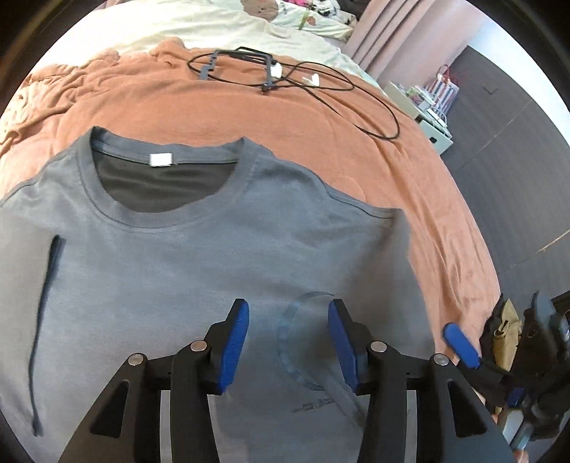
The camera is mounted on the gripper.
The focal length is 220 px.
Going straight from the orange blanket located at [320, 142] to the white label located at [160, 159] covers 0.199 metres.
From the lens, the orange blanket located at [320, 142] is about 0.266 metres away.
Between the white label located at [160, 159] and the point at [304, 412], the one that lies farther from the camera is the white label located at [160, 159].
Between the grey T-shirt located at [200, 270] and the point at [404, 170], the greater distance from the camera belongs to the point at [404, 170].
The camera depth at the point at [210, 85] is 0.224 metres.
